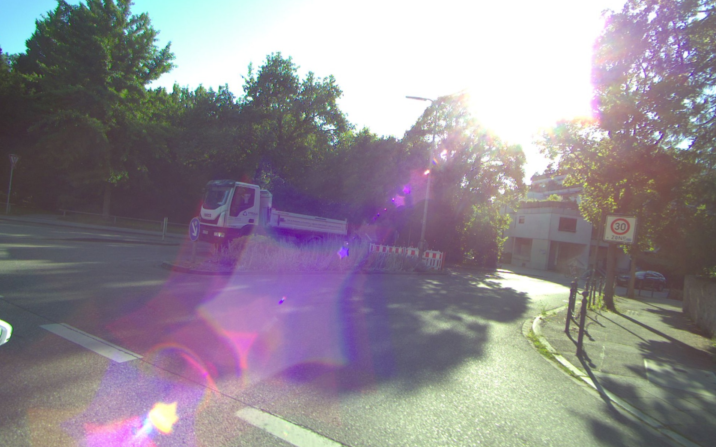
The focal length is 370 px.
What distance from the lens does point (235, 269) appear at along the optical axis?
33.0 feet

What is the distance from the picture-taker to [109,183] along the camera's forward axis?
22492 millimetres

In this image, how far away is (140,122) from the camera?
25385mm

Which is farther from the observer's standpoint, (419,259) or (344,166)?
(344,166)

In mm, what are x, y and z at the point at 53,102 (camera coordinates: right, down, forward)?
(-17594, -6743, 21631)

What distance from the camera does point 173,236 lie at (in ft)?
73.0

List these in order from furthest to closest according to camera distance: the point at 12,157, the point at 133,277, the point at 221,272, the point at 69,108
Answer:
1. the point at 69,108
2. the point at 12,157
3. the point at 221,272
4. the point at 133,277

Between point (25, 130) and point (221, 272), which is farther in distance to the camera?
point (25, 130)

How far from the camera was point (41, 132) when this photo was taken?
22.3 m

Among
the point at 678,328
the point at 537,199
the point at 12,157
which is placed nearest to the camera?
the point at 678,328

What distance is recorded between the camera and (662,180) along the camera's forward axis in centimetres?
1101

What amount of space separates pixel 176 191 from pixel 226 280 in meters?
24.1

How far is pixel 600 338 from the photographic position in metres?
7.60

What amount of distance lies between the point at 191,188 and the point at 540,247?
35.4 m

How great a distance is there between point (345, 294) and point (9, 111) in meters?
23.0

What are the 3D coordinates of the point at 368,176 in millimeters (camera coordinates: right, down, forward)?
(709, -3091, 25324)

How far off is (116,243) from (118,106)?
12444 millimetres

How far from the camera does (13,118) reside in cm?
2076

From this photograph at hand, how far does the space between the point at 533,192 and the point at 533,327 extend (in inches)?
1766

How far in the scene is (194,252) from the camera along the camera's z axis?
1475 cm

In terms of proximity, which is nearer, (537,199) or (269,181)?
(269,181)

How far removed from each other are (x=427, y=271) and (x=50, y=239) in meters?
14.7

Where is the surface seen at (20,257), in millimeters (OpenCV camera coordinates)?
(-7510, 742, 8264)
